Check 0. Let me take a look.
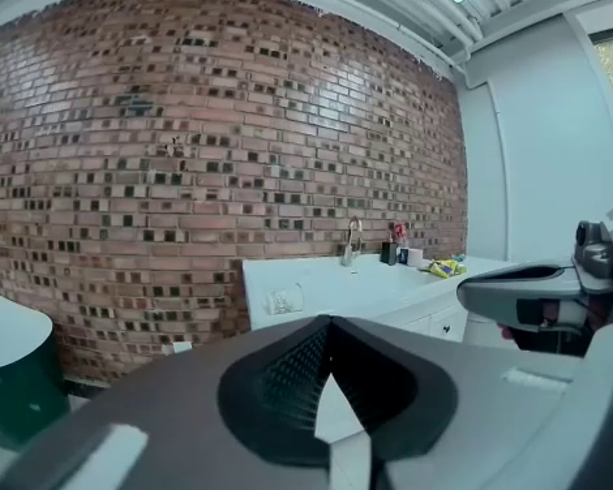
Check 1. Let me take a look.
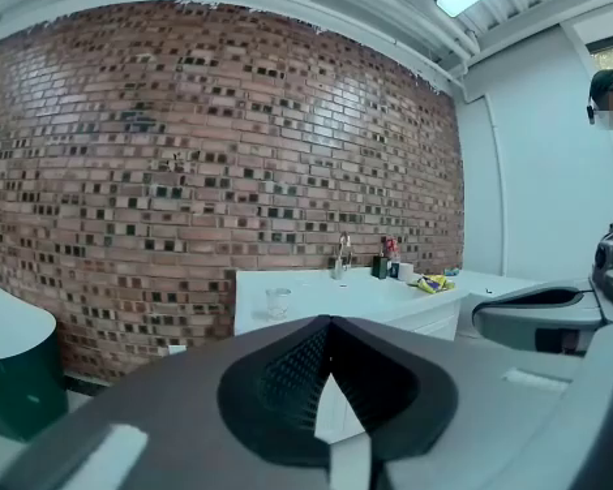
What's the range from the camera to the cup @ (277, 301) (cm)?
55.1 centimeters
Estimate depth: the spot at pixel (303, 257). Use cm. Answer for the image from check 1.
103.1 centimeters
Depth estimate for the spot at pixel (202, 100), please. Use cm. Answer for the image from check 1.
78.2 centimeters
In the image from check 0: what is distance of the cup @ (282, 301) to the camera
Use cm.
50.1 centimeters
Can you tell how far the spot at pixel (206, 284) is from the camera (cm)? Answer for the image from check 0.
84.4 centimeters
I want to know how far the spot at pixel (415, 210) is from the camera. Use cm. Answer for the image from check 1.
126.4 centimeters
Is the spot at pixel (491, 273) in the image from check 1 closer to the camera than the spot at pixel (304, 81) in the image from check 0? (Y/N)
N
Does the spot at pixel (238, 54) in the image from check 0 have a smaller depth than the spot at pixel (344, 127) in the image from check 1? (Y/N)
Y
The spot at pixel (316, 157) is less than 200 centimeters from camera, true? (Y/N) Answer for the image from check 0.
Y
